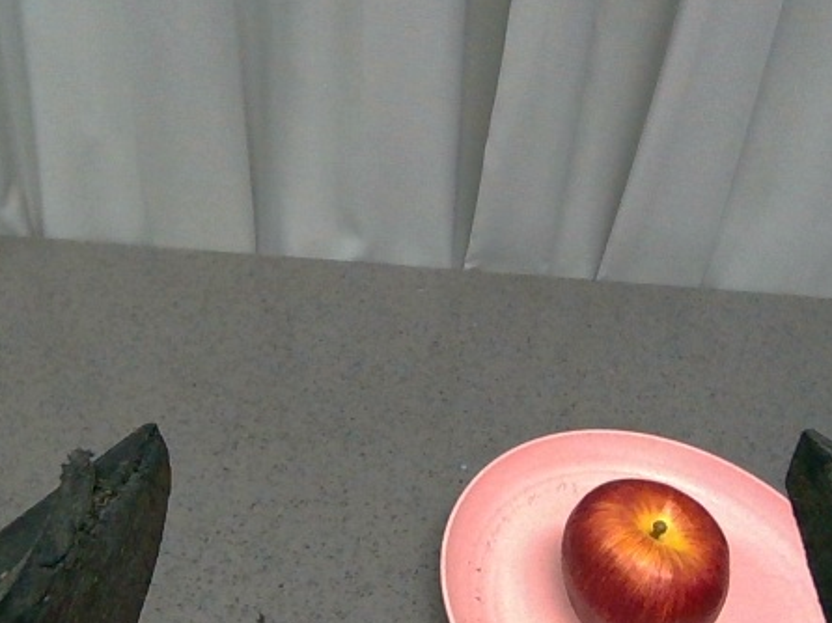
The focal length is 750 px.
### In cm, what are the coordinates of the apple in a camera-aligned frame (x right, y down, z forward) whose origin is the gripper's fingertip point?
(10.3, 9.1, 24.9)

